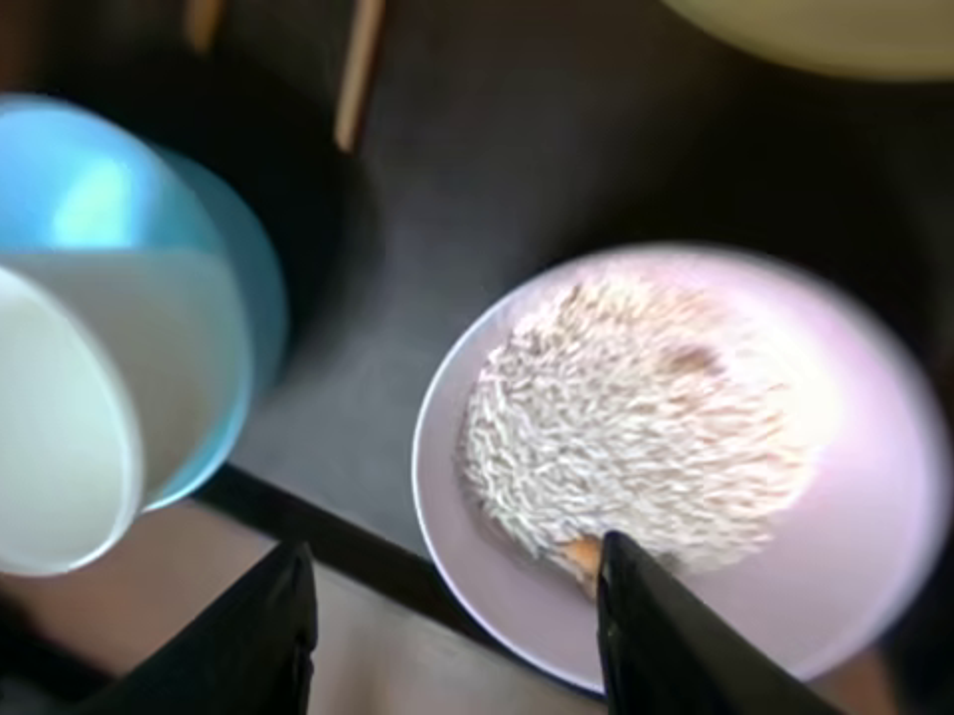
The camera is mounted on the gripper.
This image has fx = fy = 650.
wrist cam says up or down from the gripper axis for the blue bowl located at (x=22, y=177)?
Answer: Up.
How far in front of the end effector tip, along its axis, is the blue bowl?
Answer: 128 millimeters.
What lateral offset separates the blue bowl from the gripper's fingertips?
Answer: Left by 130 millimeters.
